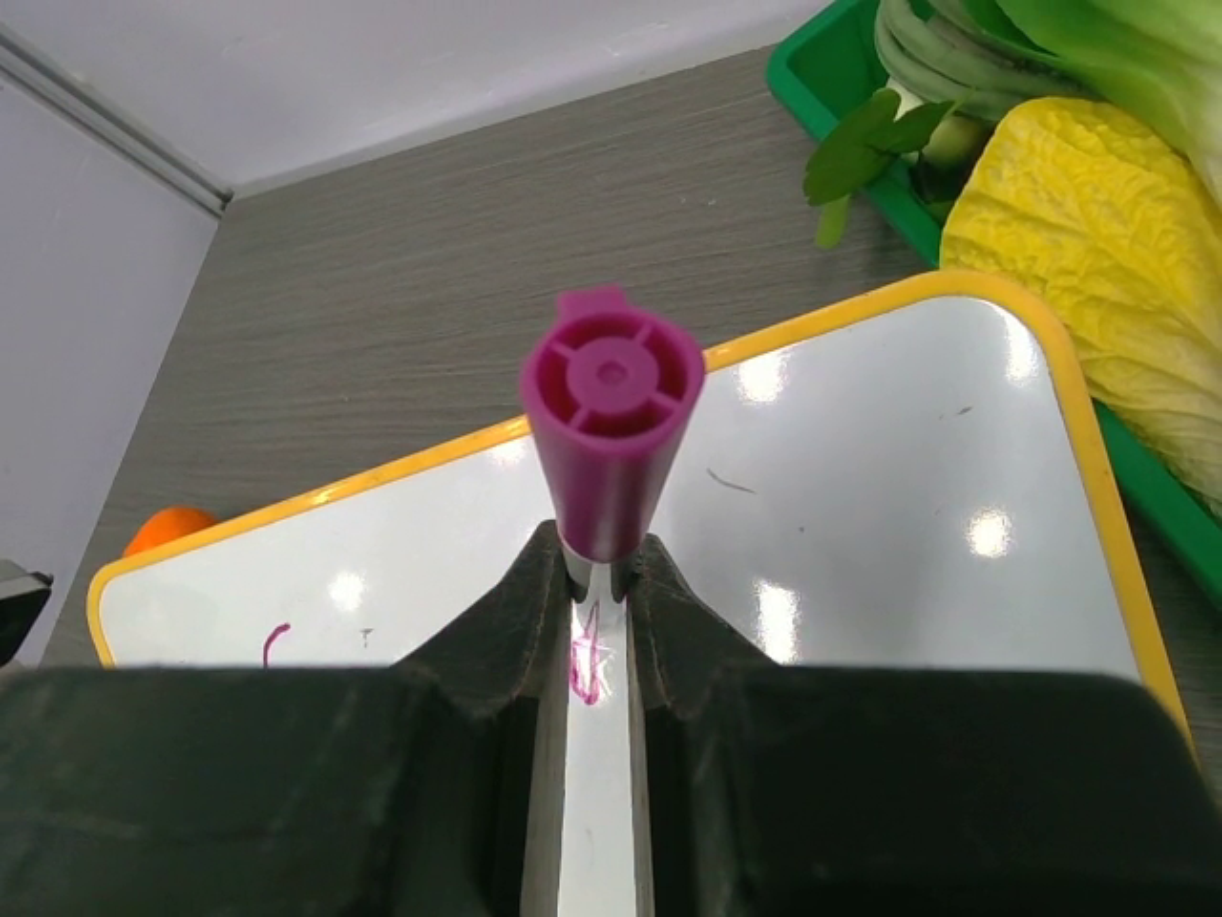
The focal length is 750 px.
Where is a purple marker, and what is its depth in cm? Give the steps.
Position in the image: (608, 430)
Edges: (521, 393), (674, 453)
Span in the image = √((674 - 521)² + (453 - 393)²) = 164 px
Real span ≈ 1.4 cm
Depth = focal length × real span / span in the image = 750 × 1.4 / 164 = 6.4 cm
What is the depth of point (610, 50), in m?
0.533
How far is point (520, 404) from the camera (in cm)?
44.3
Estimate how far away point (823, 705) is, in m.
0.034
